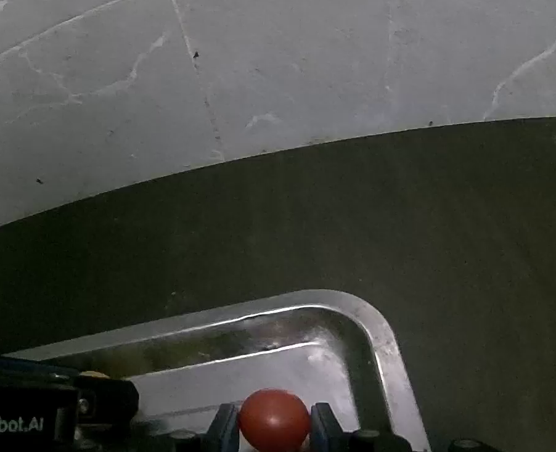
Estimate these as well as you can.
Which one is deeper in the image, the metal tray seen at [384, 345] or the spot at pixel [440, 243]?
the spot at pixel [440, 243]
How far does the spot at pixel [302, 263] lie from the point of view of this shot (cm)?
23.9 cm
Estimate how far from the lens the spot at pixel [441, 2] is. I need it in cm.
26.9 cm
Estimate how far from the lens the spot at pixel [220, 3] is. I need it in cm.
27.2 cm
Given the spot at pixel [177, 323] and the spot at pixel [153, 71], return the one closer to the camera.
the spot at pixel [177, 323]
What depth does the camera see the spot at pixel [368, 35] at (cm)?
28.7 cm
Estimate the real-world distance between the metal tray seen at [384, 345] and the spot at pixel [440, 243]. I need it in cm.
8.2 cm
